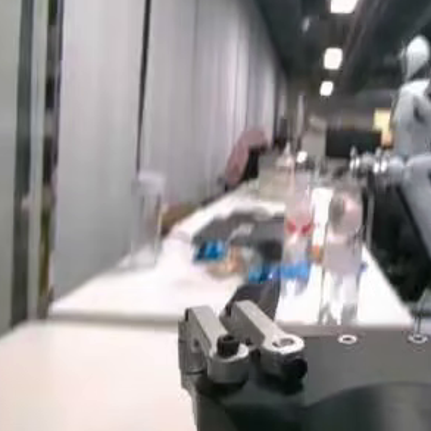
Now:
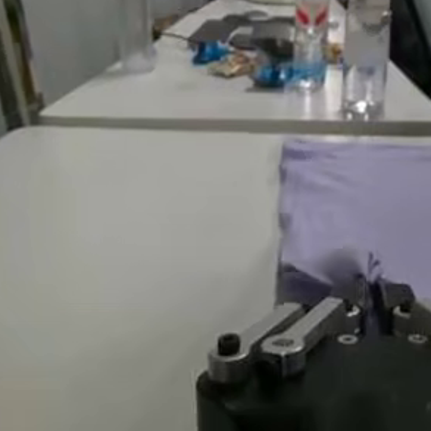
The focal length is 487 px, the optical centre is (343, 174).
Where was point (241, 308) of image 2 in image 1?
out of view
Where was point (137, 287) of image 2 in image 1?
out of view
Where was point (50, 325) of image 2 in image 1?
out of view
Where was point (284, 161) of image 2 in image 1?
hidden
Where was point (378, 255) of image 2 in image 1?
out of view
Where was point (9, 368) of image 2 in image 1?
out of view
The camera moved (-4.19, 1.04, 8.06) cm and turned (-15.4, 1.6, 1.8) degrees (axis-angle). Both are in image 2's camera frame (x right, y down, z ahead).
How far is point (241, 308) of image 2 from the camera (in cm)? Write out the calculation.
Match in image 1: out of view, so can't triangulate
Depth by eye ≈ 33.3 cm
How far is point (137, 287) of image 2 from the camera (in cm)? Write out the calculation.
Match in image 1: out of view, so can't triangulate
Depth by eye ≈ 34.4 cm
